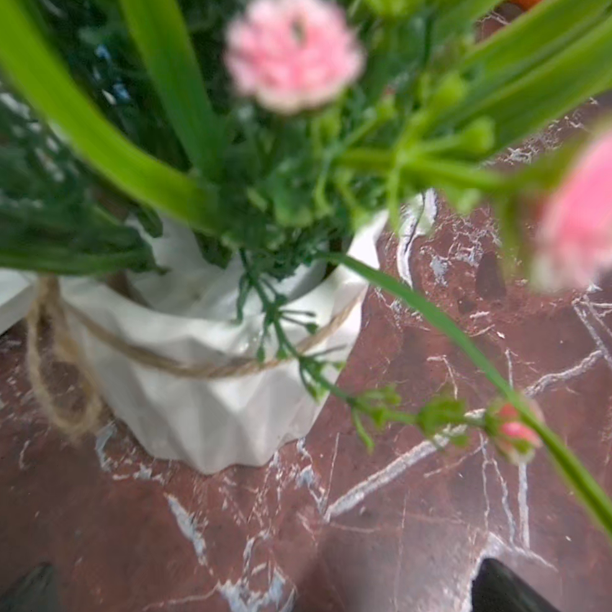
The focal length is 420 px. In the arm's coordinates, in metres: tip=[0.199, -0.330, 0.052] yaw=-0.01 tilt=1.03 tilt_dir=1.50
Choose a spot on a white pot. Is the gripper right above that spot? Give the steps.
White pot: at (214, 423)
Where the gripper would land: (252, 588)
Offset right in the picture ≈ -0.014 m
Offset up in the picture ≈ 0.034 m
Picture right, in the arm's axes = (cos(yaw), sin(yaw)) = (cos(-0.01), sin(-0.01)) = (1.000, -0.010)
Picture up, in the arm's axes = (-sin(yaw), cos(yaw)) = (0.010, 1.000)
Move = offset right × picture right + offset up × picture up = -0.014 × (1.000, -0.010) + 0.034 × (0.010, 1.000) = (-0.014, 0.034) m
Goal = tip + move = (0.199, -0.330) + (-0.014, 0.034) = (0.185, -0.296) m
Distance to move = √((-0.014)² + 0.034²) = 0.037 m
Lined up (within 0.02 m)? 0.037 ≥ 0.02, so no
